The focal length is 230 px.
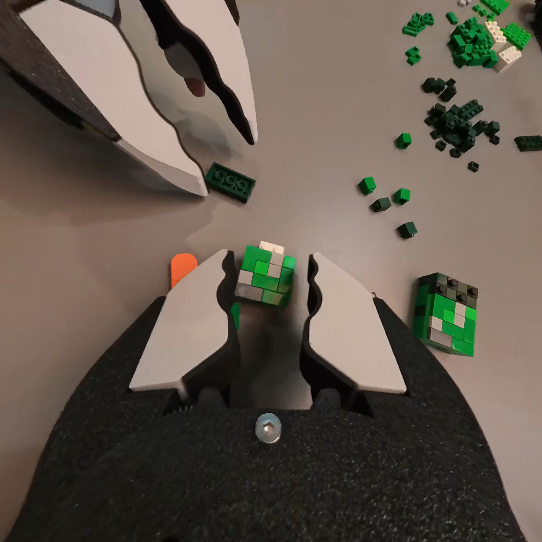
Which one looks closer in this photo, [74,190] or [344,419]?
[344,419]

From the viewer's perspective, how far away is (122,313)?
13.1cm

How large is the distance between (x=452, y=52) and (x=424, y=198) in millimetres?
209

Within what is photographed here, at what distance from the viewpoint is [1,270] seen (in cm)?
12.5

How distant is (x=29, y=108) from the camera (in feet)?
0.50

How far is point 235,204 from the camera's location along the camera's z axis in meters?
0.16

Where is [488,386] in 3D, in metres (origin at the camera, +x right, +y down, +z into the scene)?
(0.154, 0.081, 0.161)

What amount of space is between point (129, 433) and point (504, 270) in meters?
0.27

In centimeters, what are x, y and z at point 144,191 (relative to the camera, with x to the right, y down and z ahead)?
(-8.4, -5.3, 15.2)

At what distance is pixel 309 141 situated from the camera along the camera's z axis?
189mm

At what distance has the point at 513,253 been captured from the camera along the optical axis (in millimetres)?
198

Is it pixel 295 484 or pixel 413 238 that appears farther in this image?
pixel 413 238

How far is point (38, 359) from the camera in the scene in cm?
11.8

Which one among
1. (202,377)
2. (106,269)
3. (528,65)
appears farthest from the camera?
(528,65)

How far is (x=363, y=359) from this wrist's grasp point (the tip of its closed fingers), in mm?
88

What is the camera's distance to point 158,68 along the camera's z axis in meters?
0.18

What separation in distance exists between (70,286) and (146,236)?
49 millimetres

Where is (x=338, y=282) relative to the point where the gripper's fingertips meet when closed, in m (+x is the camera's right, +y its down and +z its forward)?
(0.030, 0.015, -0.042)

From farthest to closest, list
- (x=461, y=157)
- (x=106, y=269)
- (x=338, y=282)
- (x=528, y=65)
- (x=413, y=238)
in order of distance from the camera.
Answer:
(x=528, y=65)
(x=461, y=157)
(x=413, y=238)
(x=106, y=269)
(x=338, y=282)

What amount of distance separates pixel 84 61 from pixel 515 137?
0.37 meters

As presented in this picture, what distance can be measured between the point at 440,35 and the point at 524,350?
34.3cm

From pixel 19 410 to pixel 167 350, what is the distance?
0.358ft

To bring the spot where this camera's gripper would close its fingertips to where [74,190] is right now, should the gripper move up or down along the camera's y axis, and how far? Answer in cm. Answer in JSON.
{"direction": "up", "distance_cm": 4.1}

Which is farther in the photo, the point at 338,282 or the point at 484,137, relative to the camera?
the point at 484,137

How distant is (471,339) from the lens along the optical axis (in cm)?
14.9

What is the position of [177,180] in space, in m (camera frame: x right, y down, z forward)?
(-0.055, -0.053, 0.133)

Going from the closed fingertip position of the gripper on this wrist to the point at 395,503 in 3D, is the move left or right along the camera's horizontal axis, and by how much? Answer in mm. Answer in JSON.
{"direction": "right", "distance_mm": 21}
